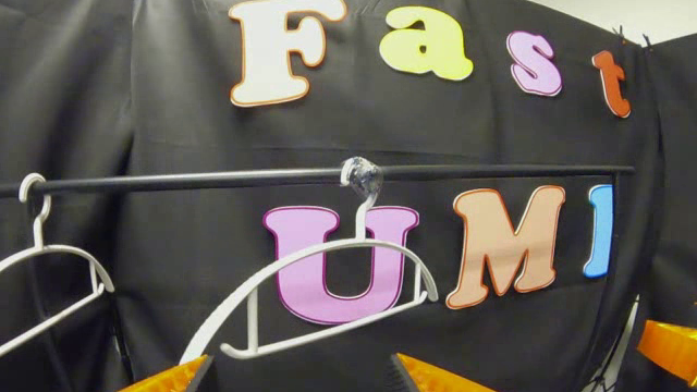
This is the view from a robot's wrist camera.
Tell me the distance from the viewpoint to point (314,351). Looks like 66.2 cm.
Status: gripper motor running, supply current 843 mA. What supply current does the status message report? The status message reports a supply current of 843 mA.
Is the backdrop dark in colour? Yes, the backdrop is dark in colour.
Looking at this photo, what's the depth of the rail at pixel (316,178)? I'd say 32.5 cm.
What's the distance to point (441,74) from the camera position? 71.8 cm, roughly.
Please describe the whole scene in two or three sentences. Two white hangers hang from a horizontal black rail, one of them only partly in view at the left. Behind them, a black cloth bears colourful letters, with "Fast" in the upper row and "UMI" in the lower row. Orange parts, which appear to belong to the gripper, are visible along the bottom edge and at the lower right.
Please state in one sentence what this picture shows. The picture shows white clothes hangers on a black rail in front of a black cloth decorated with large colourful letters.
